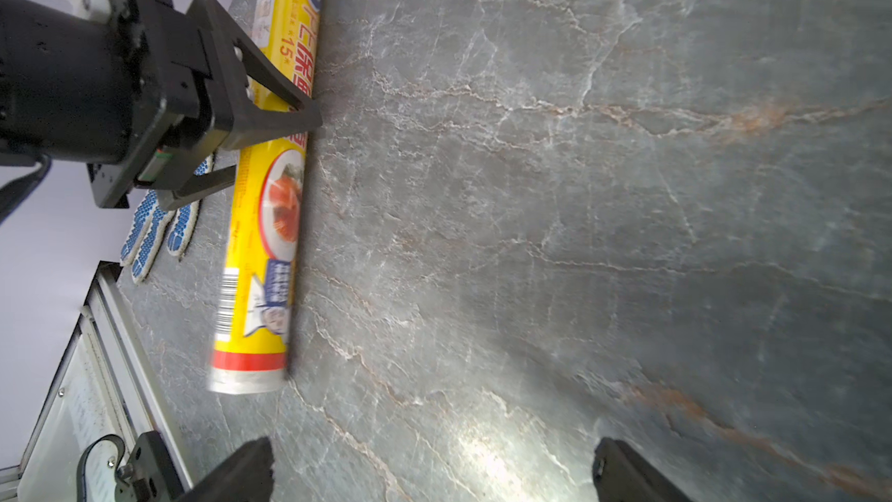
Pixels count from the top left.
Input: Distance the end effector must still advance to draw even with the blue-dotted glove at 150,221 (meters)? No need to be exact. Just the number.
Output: 0.26
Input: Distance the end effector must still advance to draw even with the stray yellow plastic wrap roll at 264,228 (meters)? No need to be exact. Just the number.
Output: 0.13
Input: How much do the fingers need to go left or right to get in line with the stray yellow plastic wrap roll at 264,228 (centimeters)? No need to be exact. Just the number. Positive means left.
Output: 10
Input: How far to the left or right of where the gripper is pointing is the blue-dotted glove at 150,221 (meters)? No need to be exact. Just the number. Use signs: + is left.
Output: 0.27
